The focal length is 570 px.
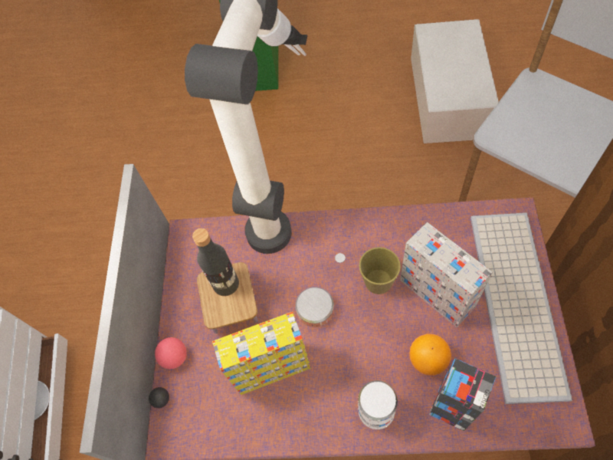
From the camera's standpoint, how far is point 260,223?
1.279 m

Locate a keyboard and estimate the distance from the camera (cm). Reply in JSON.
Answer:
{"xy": [519, 311], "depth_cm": 123.2}

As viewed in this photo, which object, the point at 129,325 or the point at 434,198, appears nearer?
the point at 129,325

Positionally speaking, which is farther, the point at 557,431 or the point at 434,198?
the point at 434,198

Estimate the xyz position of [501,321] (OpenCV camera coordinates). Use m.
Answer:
(0.418, 0.196, 1.225)

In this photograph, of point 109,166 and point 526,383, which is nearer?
point 526,383

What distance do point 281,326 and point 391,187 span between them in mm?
1475

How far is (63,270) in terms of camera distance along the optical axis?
2375 millimetres

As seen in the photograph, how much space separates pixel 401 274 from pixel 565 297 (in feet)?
1.743

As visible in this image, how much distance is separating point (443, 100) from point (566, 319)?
115.1 centimetres

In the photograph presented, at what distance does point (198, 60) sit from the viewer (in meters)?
0.879

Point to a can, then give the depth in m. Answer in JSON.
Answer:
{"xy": [377, 404], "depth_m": 1.075}

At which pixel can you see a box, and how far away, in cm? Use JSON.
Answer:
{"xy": [262, 353], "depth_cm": 104.2}

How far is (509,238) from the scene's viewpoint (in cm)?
131.7

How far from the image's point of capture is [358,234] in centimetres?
137.3

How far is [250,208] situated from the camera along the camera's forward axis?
1.214 m

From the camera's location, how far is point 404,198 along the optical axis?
2403 millimetres

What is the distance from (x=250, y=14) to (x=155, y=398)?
30.73 inches

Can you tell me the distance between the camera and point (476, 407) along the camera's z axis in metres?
0.964

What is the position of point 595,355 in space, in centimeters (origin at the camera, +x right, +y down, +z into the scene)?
(68.1, 29.5, 134.5)
